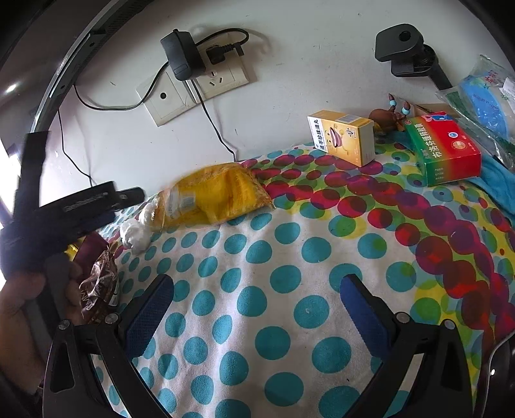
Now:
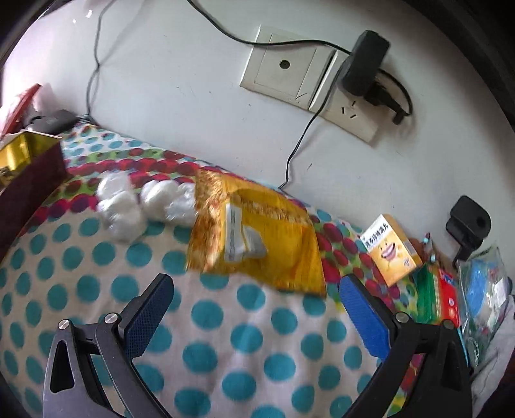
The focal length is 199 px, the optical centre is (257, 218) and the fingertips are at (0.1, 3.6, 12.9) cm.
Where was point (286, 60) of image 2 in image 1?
[162, 92]
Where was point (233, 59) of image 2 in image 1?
[142, 116]
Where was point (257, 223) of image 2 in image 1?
[192, 192]
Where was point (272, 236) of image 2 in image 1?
[204, 192]
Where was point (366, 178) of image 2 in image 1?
[280, 103]
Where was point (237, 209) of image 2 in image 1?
[175, 193]
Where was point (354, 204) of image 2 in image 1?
[294, 127]
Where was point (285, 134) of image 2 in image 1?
[203, 127]
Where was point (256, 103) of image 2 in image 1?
[174, 126]
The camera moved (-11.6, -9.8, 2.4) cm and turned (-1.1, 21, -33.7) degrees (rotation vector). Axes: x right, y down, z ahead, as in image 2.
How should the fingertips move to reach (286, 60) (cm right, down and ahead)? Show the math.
Same point in image 1: (162, 92)
Lens distortion: too large to triangulate
Depth by eye ~ 16.1 cm
Right of the camera ~ 3.2 cm
Down from the camera ~ -16.9 cm
From the fingertips = (right, down, depth) - fingertips = (3.2, -16.9, 16.1) - (0.1, 3.6, 12.9) = (3.1, -20.5, 3.2) cm
Between the fingers? no
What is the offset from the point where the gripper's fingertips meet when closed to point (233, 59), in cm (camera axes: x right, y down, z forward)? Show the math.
Same point in image 1: (142, 116)
Lens distortion: too large to triangulate
Depth by eye ~ 17.3 cm
Right of the camera ~ -2.7 cm
Down from the camera ~ -18.4 cm
From the fingertips = (right, down, depth) - fingertips = (-2.7, -18.4, 17.3) - (0.1, 3.6, 12.9) = (-2.8, -22.0, 4.4) cm
Between the fingers? no
